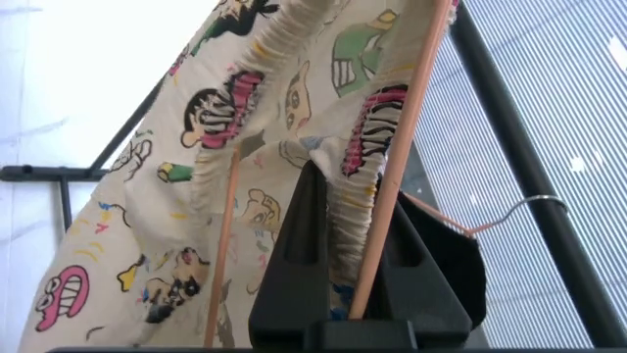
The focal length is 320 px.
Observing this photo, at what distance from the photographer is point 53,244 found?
900 millimetres

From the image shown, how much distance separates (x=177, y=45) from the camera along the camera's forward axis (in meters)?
1.511

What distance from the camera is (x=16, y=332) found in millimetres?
779
